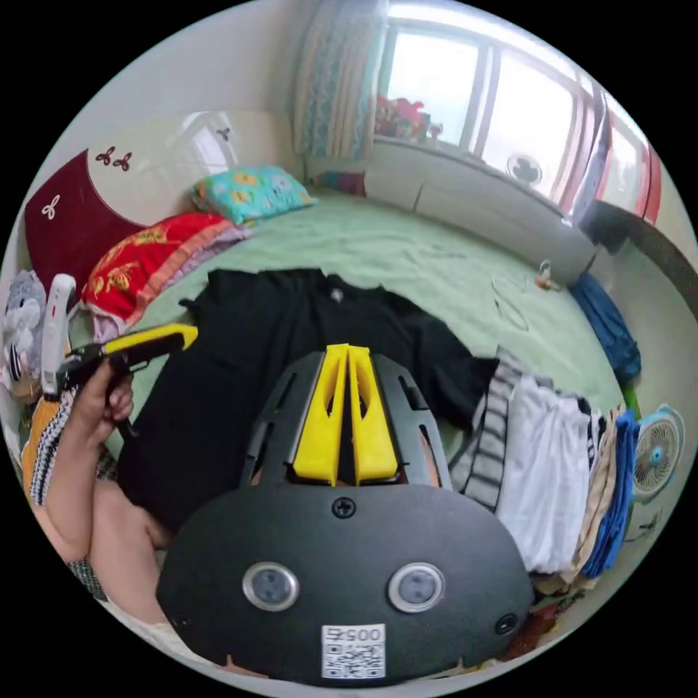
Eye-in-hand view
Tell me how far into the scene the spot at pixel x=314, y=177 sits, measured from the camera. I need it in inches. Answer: 40.8 inches
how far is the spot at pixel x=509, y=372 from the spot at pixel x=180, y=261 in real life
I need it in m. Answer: 0.786 meters
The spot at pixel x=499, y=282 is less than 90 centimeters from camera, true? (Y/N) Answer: Y
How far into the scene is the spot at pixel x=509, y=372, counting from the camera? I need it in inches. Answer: 10.7 inches
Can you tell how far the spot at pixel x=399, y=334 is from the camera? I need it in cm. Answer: 34.1 centimeters
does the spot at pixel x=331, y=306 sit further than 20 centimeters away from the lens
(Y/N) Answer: Y
